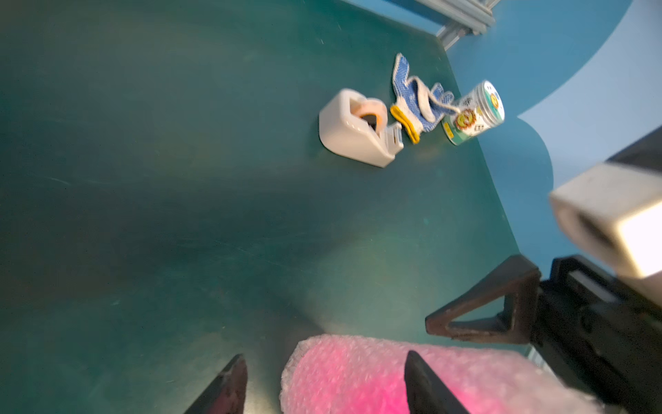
The beige tape dispenser is how far from the camera? (in inches) 10.9
Let me know the depth of point (258, 134). (in inches) 9.8
